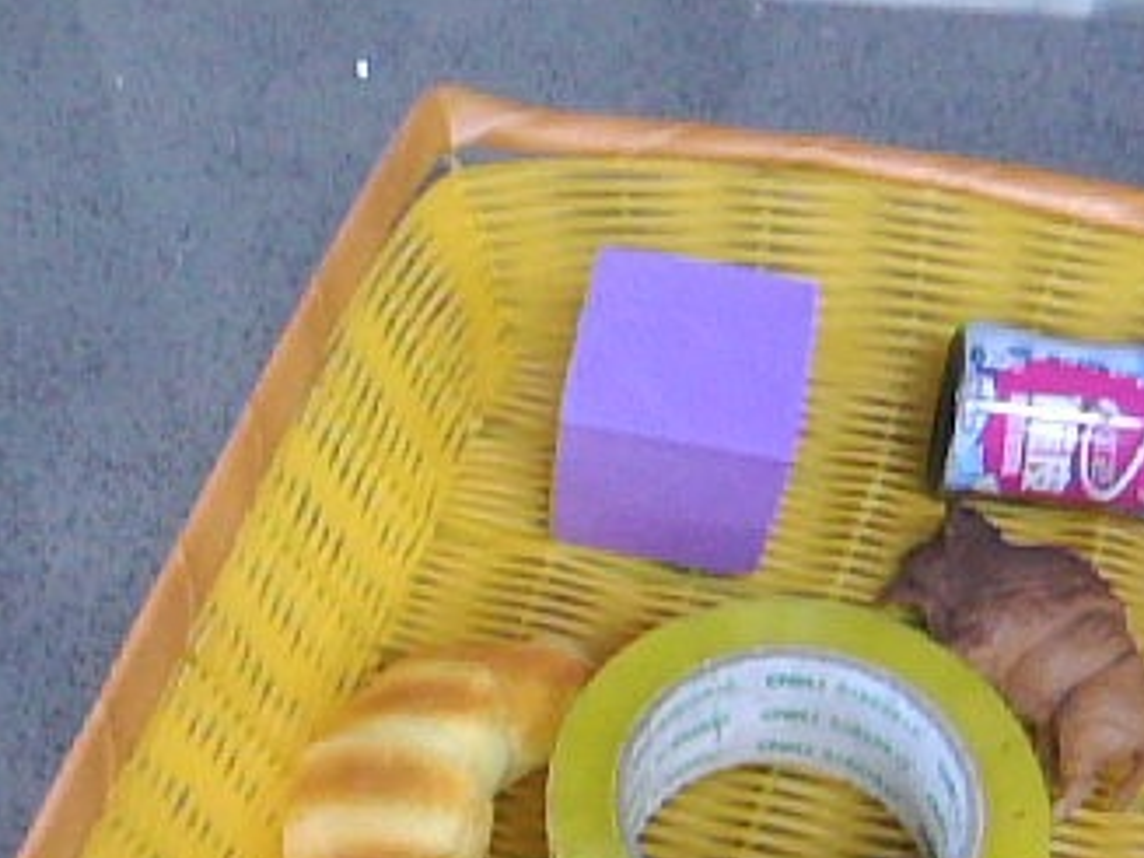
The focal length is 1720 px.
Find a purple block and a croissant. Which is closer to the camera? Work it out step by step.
Purple block: at (694, 351), depth ≈ 44.4 cm
Croissant: at (390, 817), depth ≈ 38.9 cm
Comparison: 38.9 < 44.4
Answer: croissant
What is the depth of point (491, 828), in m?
0.433
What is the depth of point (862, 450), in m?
0.504
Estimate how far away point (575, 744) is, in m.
0.393
